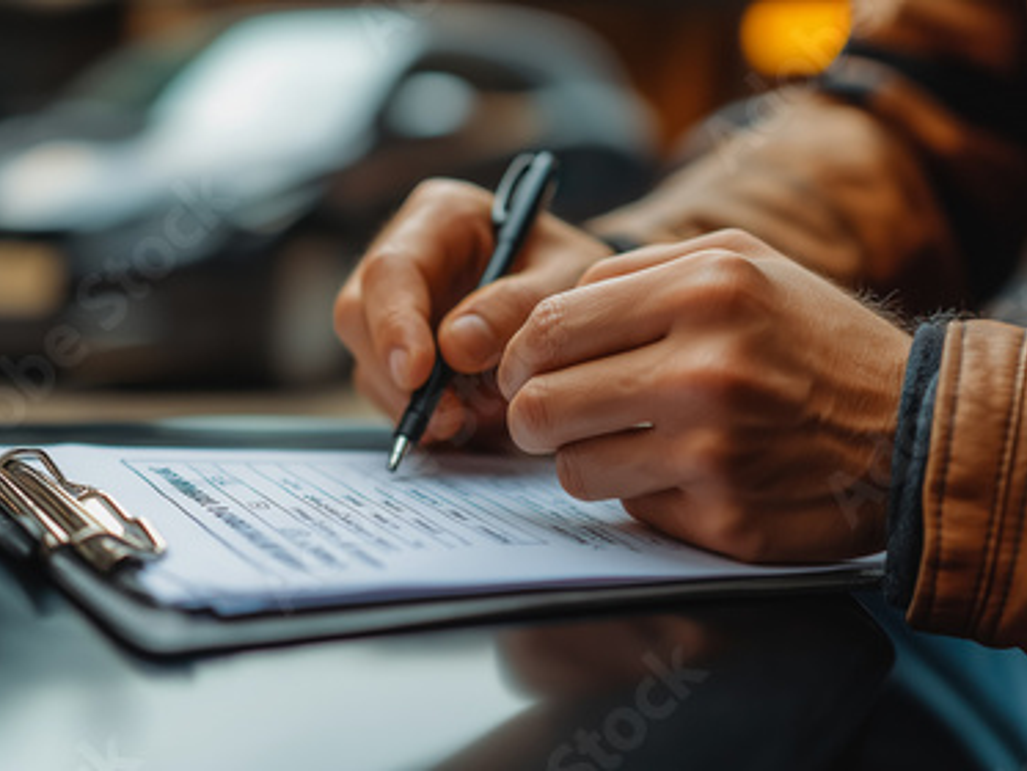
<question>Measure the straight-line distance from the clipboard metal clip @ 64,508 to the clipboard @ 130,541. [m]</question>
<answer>approximately 0.035 m</answer>
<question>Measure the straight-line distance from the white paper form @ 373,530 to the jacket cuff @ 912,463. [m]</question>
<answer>approximately 0.172 m</answer>
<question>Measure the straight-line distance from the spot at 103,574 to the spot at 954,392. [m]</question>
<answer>approximately 0.266 m</answer>
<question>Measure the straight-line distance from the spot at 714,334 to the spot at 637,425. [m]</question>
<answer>approximately 0.042 m</answer>
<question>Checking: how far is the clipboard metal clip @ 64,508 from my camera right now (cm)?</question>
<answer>approximately 48.3 cm</answer>
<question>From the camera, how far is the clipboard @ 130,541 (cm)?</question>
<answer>approximately 46.0 cm</answer>
